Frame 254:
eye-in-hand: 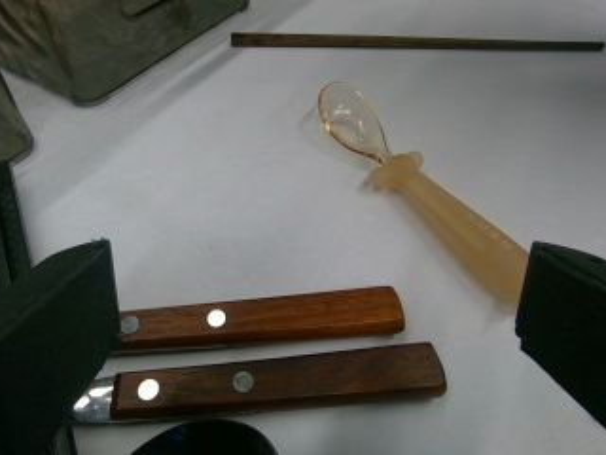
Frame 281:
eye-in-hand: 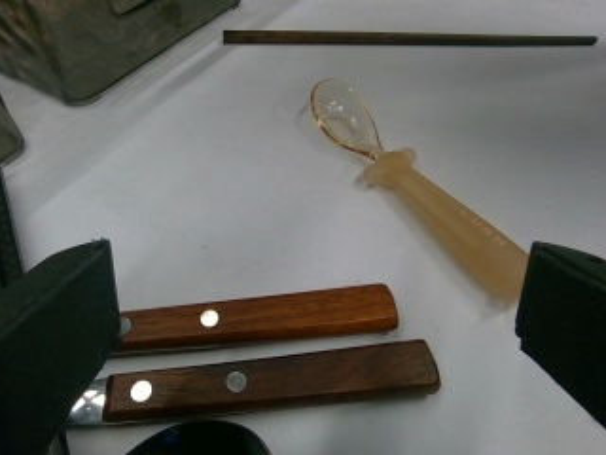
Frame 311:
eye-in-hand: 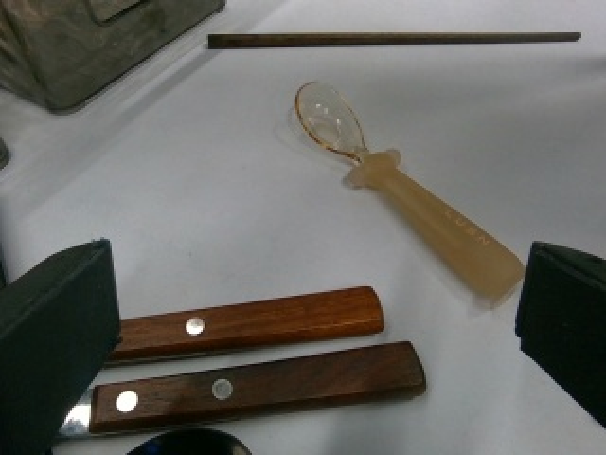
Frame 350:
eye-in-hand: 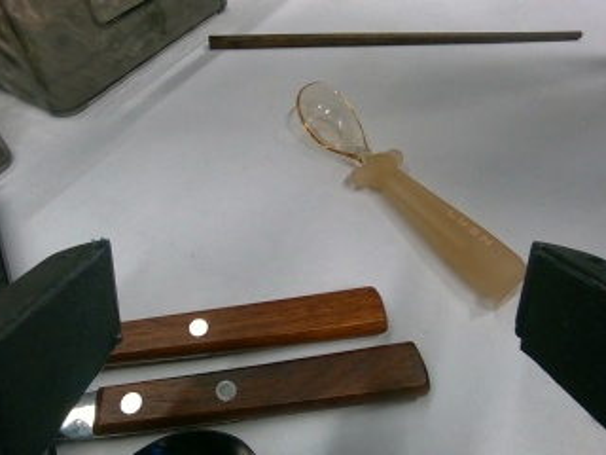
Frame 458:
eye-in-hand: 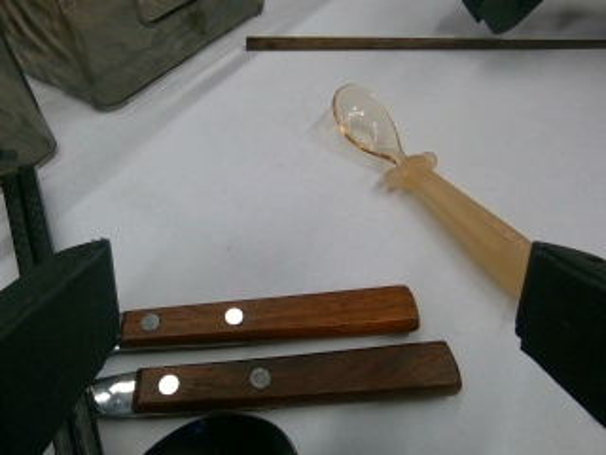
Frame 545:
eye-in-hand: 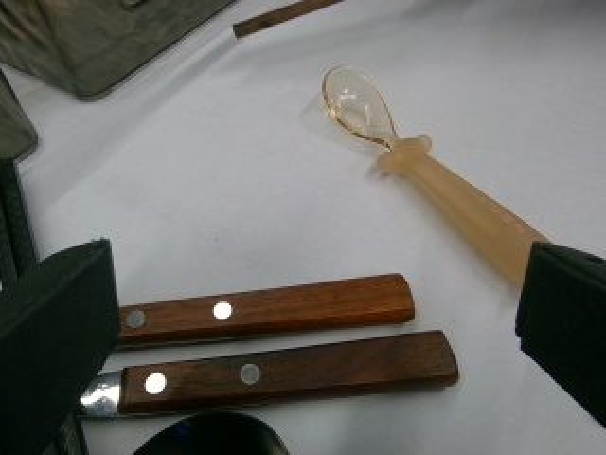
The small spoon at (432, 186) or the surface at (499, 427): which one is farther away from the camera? the small spoon at (432, 186)
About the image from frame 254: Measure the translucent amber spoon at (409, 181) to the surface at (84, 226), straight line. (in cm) 13.5 cm
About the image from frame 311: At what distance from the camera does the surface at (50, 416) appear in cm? 6.7 cm
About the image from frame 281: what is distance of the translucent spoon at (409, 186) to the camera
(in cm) 17.5 cm
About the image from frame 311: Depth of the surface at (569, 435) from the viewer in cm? 12.9 cm
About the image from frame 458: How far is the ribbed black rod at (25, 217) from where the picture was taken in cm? 14.8 cm
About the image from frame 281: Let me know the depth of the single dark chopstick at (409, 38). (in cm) 27.1 cm
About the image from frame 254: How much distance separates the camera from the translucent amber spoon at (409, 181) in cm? 17.9 cm
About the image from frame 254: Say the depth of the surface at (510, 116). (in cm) 23.4 cm
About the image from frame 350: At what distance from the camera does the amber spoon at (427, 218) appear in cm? 16.4 cm
